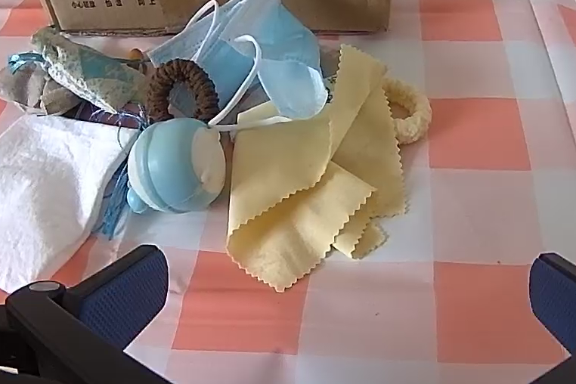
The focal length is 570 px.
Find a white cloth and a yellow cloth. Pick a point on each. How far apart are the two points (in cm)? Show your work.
White cloth: at (35, 190), depth: about 26.6 cm
Yellow cloth: at (313, 184), depth: about 26.9 cm
Gap across the image: about 15.0 cm
Depth gap = 26.9 - 26.6 = 0.3 cm
Total distance = sqrt(gap across the image^2 + depth gap^2) = sqrt(15.0^2 + 0.3^2) = 15.0 cm
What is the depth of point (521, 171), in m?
0.292
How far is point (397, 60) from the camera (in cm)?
35.9
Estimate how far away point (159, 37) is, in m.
0.376
